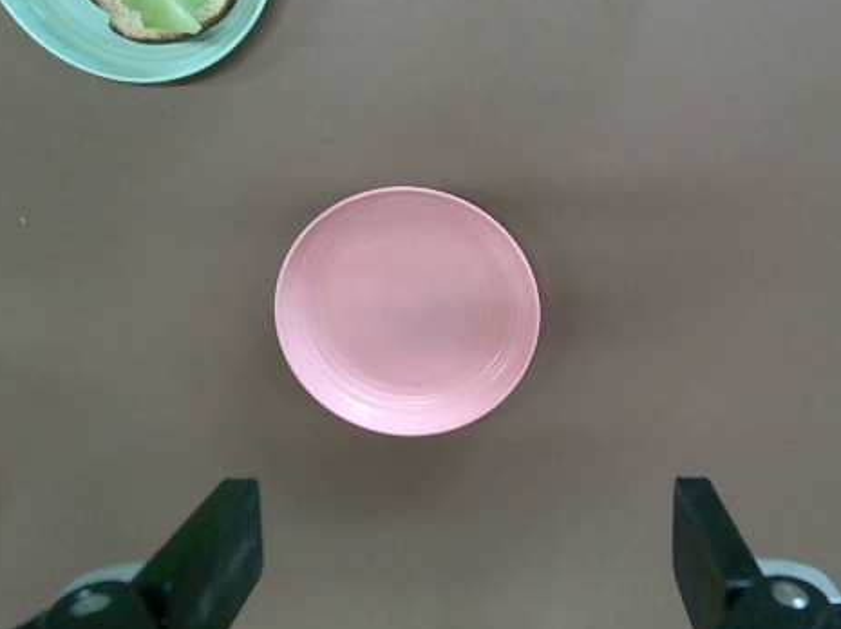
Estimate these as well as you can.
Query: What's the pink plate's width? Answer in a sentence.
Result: To fit around the pink plate, the fingers should spread 19.8 cm.
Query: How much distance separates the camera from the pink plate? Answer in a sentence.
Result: The camera is separated from the pink plate by 54.7 cm.
